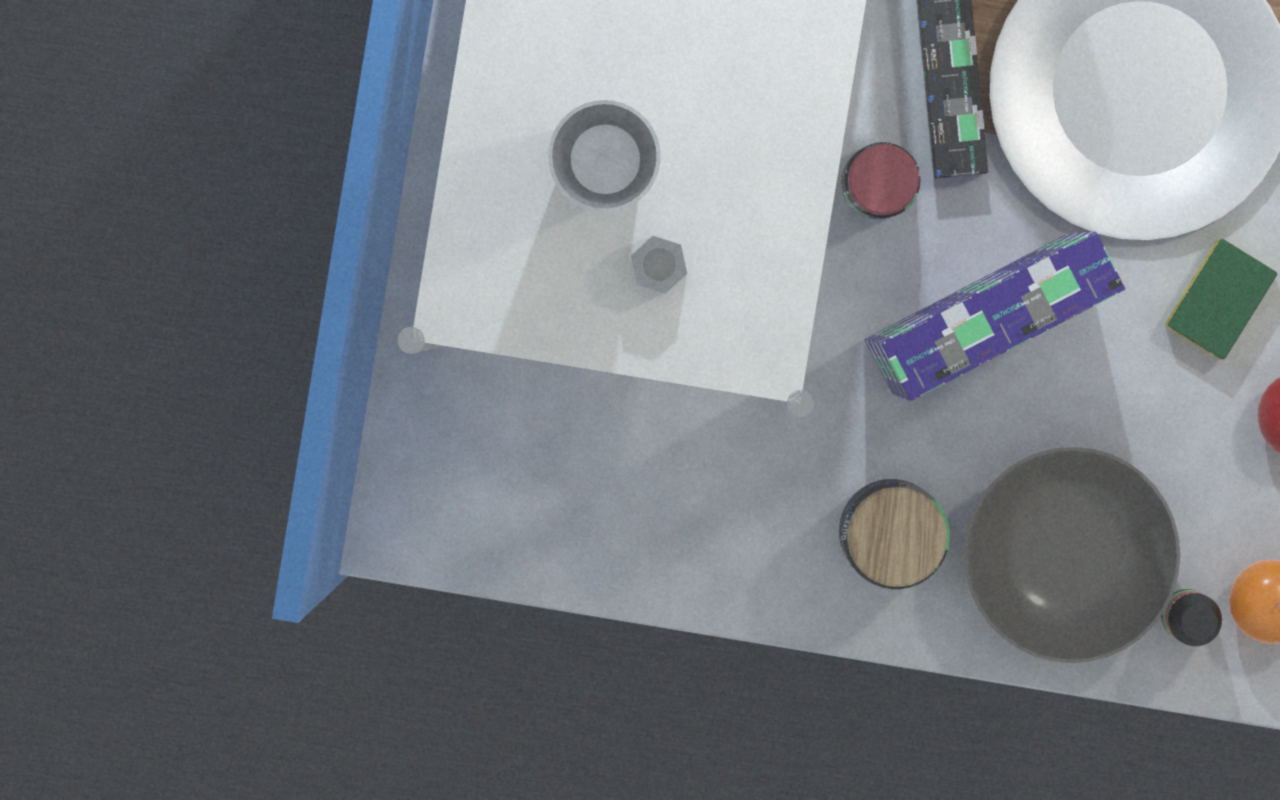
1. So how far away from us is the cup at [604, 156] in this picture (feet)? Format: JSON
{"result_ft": 11.6}
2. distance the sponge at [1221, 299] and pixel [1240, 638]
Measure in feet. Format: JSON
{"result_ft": 1.0}
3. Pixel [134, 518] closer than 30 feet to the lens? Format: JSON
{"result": true}
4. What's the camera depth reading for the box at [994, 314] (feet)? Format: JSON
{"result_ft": 12.3}
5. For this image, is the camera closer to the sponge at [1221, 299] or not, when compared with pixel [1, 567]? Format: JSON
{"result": true}
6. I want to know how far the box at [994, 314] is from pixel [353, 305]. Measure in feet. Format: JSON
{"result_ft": 1.7}
